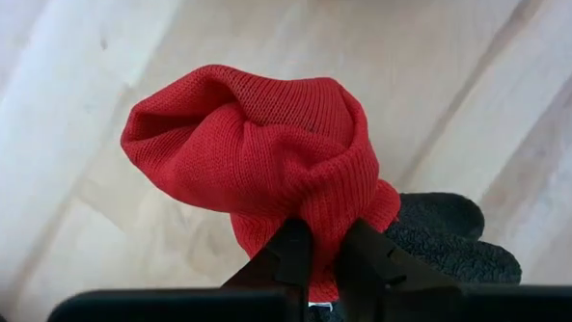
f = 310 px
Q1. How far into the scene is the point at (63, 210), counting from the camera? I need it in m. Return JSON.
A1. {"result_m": 0.236}

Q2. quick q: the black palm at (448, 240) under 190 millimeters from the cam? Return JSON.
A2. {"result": true}

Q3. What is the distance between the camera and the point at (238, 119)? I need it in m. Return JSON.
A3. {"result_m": 0.088}

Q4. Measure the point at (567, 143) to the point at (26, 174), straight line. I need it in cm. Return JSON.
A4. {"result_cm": 37.3}

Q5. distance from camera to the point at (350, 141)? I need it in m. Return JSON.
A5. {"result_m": 0.091}

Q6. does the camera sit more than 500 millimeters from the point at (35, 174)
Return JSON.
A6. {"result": false}

